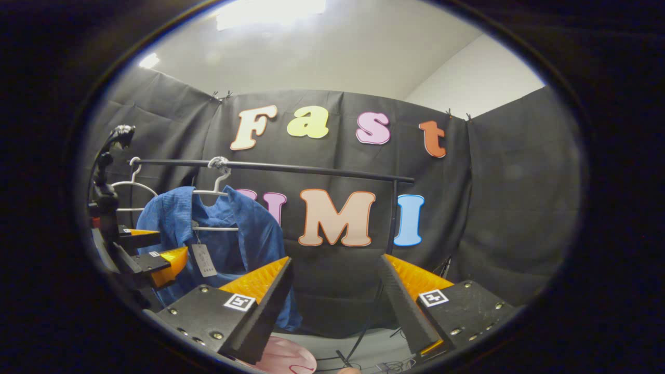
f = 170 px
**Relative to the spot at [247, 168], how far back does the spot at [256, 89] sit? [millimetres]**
901

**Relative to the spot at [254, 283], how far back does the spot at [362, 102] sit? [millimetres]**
804

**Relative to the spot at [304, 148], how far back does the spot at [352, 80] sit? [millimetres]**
453

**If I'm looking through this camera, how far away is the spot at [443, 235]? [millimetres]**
738

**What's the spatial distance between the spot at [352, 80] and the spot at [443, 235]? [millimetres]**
1646

